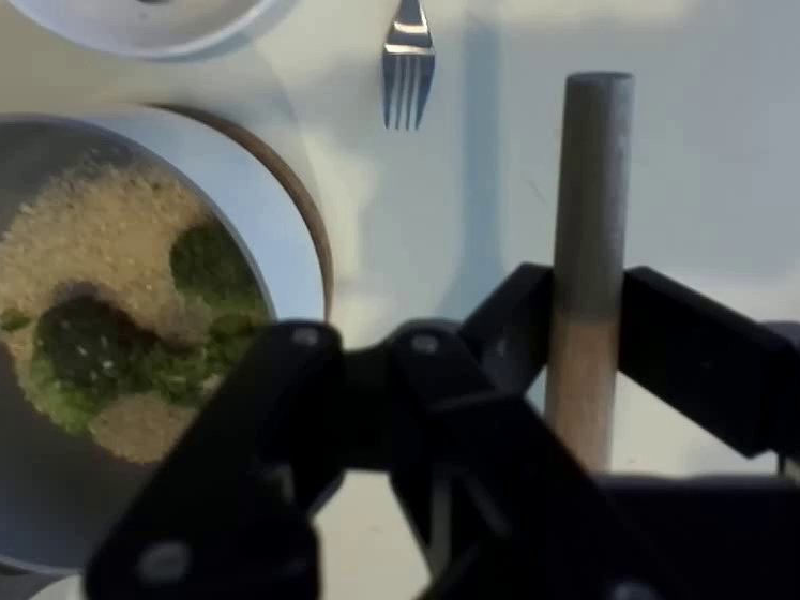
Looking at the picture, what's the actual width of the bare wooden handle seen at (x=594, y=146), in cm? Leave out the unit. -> 1.3
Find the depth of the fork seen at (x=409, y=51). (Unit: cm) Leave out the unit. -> 40.1
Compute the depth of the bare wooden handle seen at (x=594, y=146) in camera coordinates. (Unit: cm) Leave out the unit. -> 14.6
